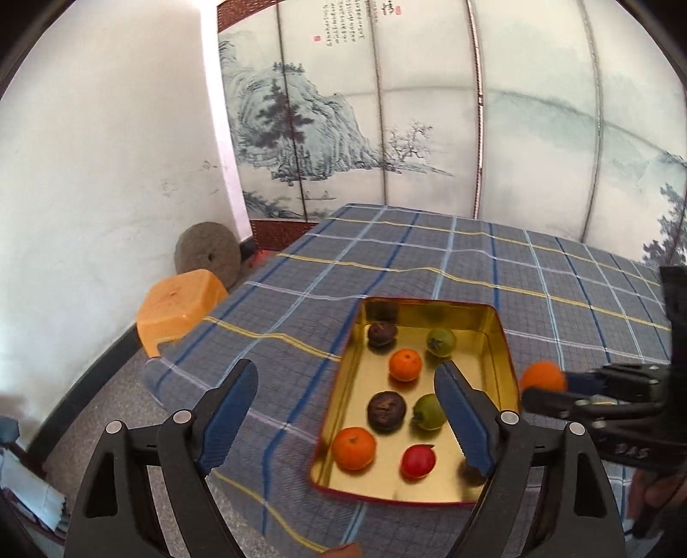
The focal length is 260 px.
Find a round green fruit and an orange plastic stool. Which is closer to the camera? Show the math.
Round green fruit: at (440, 340), depth ≈ 28.8 cm
Orange plastic stool: at (180, 301), depth ≈ 73.2 cm
Compare the depths: 28.8 < 73.2
Closer to the camera: round green fruit
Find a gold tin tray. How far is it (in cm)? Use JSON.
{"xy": [480, 355], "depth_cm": 29.5}
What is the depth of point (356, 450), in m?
0.193
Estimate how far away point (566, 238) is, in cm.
76.8
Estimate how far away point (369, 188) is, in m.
1.270
